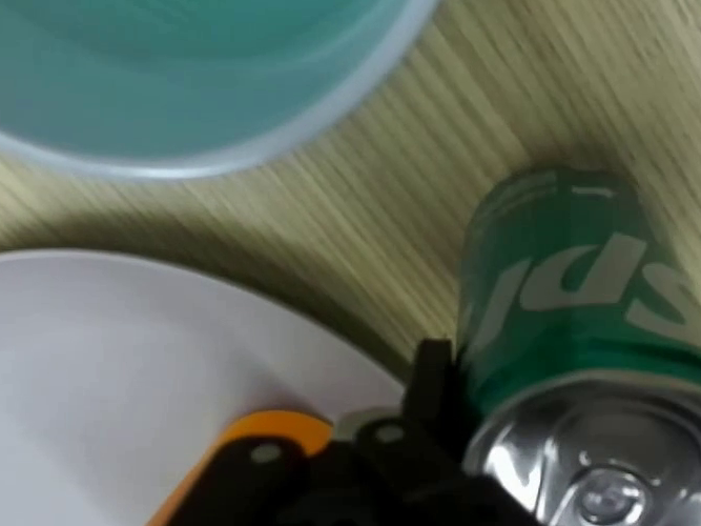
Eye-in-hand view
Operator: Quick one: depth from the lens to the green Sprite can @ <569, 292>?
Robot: I'd say 5.5 in.
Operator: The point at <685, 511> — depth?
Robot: Approximately 4.9 in.
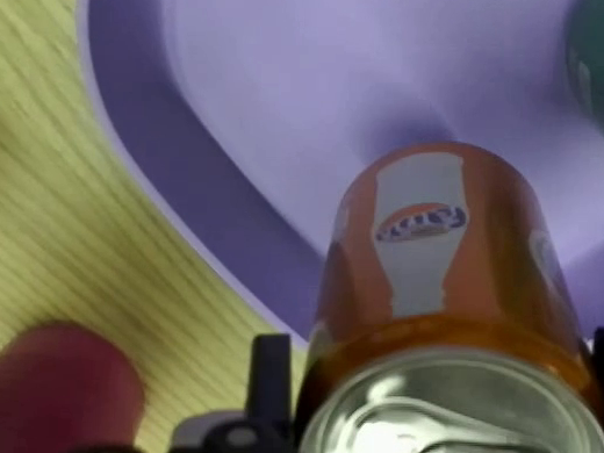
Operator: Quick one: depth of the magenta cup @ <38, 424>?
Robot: I'd say 9.5 in.
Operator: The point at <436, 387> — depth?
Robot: Approximately 5.3 in.
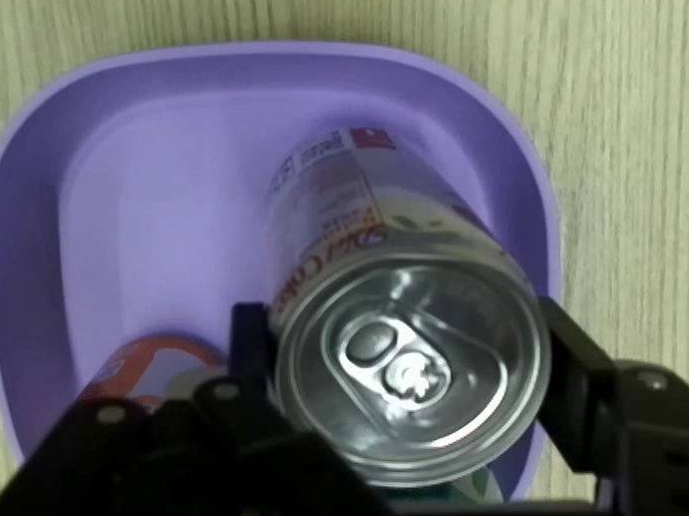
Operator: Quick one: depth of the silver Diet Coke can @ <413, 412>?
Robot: I'd say 6.0 in.
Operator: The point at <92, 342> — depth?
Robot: Approximately 10.5 in.
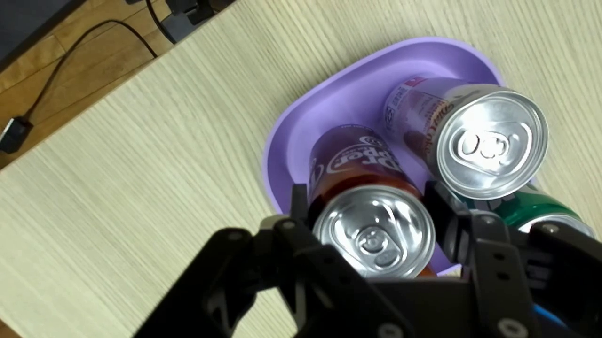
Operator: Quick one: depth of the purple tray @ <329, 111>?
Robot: I'd say 10.5 in.
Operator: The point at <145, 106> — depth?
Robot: Approximately 10.5 in.
